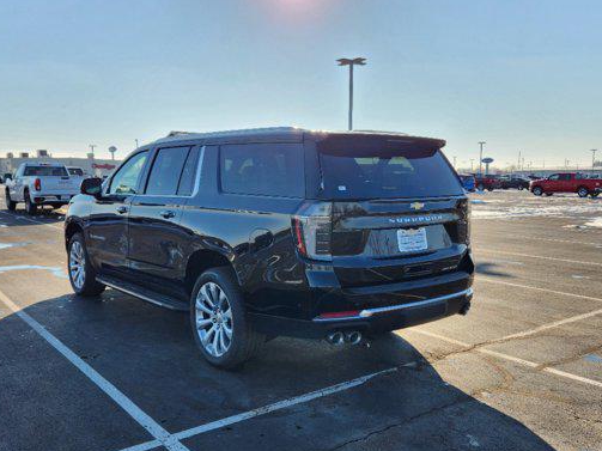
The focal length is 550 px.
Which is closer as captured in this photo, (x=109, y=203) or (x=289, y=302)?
(x=289, y=302)

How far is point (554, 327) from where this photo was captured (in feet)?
19.0

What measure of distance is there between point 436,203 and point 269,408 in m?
1.97

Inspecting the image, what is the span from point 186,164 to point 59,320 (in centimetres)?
236

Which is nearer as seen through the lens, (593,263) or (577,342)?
(577,342)

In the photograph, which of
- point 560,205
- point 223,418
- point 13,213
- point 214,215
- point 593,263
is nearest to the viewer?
point 223,418

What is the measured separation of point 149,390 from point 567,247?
10963 millimetres

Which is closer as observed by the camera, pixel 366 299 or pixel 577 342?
pixel 366 299

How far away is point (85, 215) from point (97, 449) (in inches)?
157

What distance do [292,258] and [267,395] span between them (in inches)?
40.7

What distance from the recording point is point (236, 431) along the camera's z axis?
3431 mm

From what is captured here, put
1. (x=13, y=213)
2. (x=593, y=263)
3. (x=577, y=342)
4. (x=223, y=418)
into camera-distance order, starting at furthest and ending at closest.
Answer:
(x=13, y=213), (x=593, y=263), (x=577, y=342), (x=223, y=418)

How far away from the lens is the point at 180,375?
4.37 m

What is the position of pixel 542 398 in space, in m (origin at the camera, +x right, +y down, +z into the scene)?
(1.73, 1.24, 3.97)

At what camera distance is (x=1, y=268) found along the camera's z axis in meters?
8.98

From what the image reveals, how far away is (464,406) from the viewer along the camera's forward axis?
12.5ft

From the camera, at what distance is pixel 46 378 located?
426 centimetres

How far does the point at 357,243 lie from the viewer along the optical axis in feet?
12.6

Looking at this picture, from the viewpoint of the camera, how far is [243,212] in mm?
4214

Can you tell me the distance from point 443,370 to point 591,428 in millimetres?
1203

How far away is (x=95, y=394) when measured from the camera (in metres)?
3.98

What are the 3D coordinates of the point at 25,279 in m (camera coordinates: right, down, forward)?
(-4.08, 0.80, 8.12)

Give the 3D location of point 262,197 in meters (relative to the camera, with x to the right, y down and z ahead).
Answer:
(-0.29, -0.21, 4.14)
